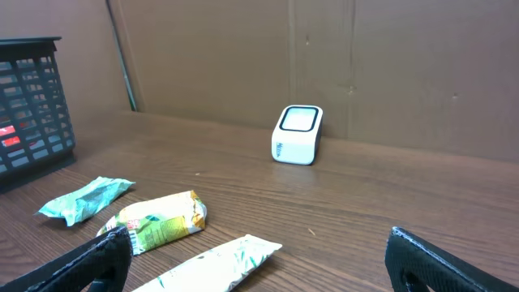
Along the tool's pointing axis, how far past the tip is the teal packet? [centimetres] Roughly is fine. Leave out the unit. 26
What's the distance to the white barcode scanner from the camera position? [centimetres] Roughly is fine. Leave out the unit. 52
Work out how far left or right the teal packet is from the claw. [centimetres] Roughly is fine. 28 to the left
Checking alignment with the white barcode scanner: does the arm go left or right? right
